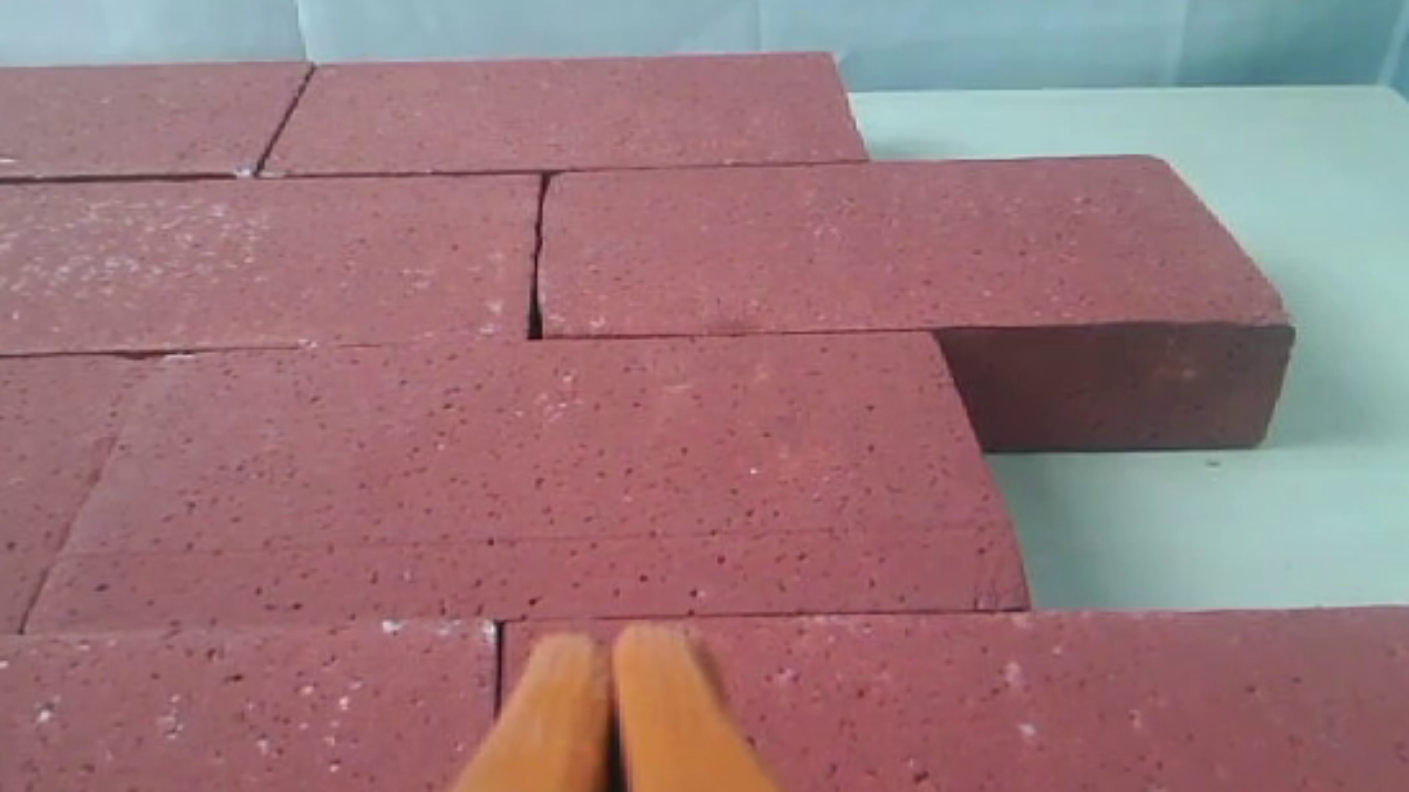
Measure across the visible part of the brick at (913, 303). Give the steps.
Physical span ≈ 23.4 cm
Opposite edges: (541, 303), (1281, 303)
Span in pixels = 1281 - 541 = 740 px
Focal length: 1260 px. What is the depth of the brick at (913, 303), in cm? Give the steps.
Distance = focal length * physical span / span in pixels = 1260 * 23.4 / 740 = 39.8 cm
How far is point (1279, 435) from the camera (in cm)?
42.9
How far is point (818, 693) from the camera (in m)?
0.278
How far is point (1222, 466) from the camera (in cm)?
41.6
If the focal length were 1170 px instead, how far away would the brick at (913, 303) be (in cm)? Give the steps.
Distance = focal length * physical span / span in pixels = 1170 * 23.4 / 740 = 37.0 cm
